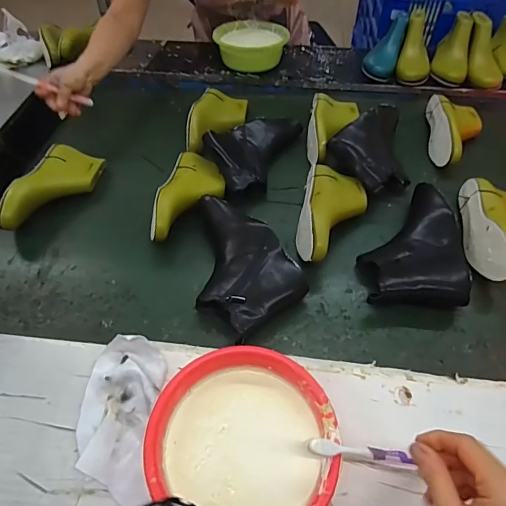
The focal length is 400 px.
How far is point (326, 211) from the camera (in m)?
0.661
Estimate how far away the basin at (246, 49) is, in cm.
107.4
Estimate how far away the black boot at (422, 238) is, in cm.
66.5
